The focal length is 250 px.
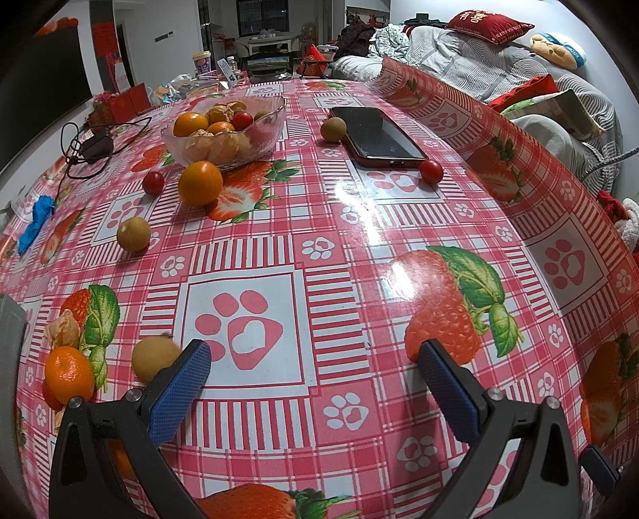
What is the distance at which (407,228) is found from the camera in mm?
156

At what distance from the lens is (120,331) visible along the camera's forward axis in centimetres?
11.2

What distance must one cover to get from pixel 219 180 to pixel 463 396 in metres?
0.190

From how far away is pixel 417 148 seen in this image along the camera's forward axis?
0.211 metres

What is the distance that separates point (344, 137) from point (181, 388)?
251 millimetres

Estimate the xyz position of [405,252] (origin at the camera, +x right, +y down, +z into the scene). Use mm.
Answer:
(57, -12, 144)

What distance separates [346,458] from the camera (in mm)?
81

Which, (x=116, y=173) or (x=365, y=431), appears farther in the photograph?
(x=116, y=173)

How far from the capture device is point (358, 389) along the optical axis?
0.099 meters

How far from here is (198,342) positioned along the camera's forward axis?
9.9 cm

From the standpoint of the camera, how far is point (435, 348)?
0.306ft

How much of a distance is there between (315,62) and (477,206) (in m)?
2.250

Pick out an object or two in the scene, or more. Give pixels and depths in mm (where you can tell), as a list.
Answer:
- brown round fruit [134,234]: 137 mm
- dark phone [380,136]: 222 mm
- cherry tomato [153,183]: 177 mm
- mandarin [68,374]
- husked berry [64,328]
- glass bowl [264,134]

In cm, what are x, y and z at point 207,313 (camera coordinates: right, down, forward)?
(-5.6, 2.2, 12.1)

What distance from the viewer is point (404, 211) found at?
0.546 ft

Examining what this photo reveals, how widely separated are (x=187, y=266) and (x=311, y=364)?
9.5 cm

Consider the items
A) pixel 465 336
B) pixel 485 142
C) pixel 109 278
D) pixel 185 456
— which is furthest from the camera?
pixel 485 142

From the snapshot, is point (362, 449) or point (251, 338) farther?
point (251, 338)
